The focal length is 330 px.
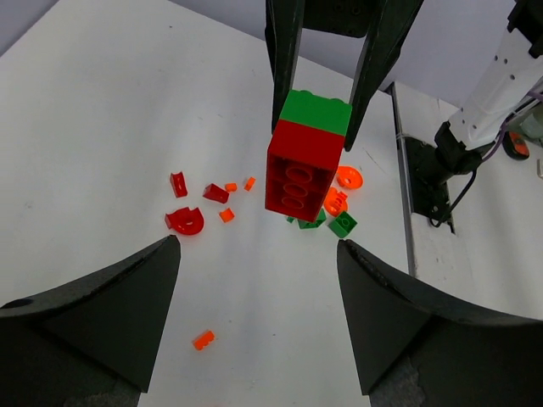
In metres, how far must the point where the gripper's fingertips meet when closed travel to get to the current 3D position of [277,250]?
0.338

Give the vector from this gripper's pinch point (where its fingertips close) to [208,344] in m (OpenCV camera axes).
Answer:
(-0.067, 0.146, 0.240)

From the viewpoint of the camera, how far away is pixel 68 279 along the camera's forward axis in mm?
372

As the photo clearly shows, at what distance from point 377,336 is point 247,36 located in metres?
0.746

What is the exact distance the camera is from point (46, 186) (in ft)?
1.356

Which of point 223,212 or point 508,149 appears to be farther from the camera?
point 508,149

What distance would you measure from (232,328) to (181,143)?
287mm

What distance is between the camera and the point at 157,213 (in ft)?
1.471

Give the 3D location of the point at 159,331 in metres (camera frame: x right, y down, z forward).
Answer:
(-0.043, 0.049, 0.128)

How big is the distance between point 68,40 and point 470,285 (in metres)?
0.810

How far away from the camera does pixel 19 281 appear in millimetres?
355

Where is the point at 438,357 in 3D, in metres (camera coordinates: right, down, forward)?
(0.031, 0.028, 0.061)

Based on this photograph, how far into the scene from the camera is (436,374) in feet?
0.204

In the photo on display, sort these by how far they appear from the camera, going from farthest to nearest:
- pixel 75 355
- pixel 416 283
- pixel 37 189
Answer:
1. pixel 37 189
2. pixel 416 283
3. pixel 75 355

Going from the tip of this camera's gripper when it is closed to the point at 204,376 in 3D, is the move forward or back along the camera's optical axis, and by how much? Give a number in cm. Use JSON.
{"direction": "forward", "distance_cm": 22.2}

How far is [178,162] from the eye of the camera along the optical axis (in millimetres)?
499

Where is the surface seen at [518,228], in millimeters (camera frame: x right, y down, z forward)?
(549, 51, 725)

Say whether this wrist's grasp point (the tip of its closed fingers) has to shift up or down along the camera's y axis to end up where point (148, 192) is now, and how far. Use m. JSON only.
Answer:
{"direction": "up", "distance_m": 0.036}

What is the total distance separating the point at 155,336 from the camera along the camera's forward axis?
4.79 inches

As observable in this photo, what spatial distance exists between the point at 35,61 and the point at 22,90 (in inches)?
2.50

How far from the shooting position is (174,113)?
1.782ft

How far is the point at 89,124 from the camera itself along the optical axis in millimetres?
478

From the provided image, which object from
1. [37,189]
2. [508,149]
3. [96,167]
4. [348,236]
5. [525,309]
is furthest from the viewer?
[508,149]

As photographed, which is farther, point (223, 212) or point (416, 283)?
point (223, 212)

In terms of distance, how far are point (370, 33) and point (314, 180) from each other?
0.074 metres

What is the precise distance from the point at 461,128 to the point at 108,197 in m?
0.545

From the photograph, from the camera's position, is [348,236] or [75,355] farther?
[348,236]
